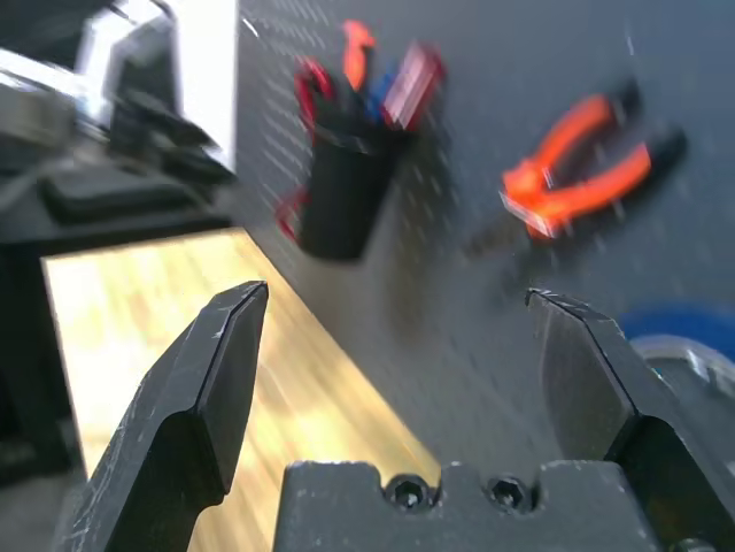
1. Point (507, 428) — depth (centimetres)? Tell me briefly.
Depth: 37.4 cm.
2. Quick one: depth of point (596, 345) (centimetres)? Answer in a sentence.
I'd say 9.4 cm.
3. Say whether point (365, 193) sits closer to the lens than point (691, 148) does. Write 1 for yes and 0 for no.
0
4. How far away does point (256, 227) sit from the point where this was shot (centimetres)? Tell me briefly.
Estimated at 74.6 cm.
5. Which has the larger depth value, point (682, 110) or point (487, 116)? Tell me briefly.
Point (487, 116), by depth.
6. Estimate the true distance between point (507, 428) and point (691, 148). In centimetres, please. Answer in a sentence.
It's about 24.4 cm.
